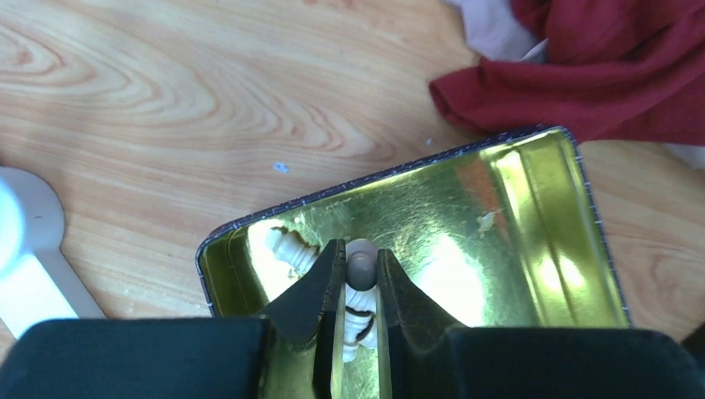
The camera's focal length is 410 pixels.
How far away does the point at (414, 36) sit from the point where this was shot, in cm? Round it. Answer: About 23 cm.
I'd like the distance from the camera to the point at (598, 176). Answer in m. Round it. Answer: About 0.23 m.
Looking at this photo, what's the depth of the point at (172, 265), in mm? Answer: About 220 mm.
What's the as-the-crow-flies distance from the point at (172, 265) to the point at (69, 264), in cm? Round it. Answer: About 5 cm.
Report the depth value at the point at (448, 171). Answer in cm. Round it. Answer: About 22 cm.
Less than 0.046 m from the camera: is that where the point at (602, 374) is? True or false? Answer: True.
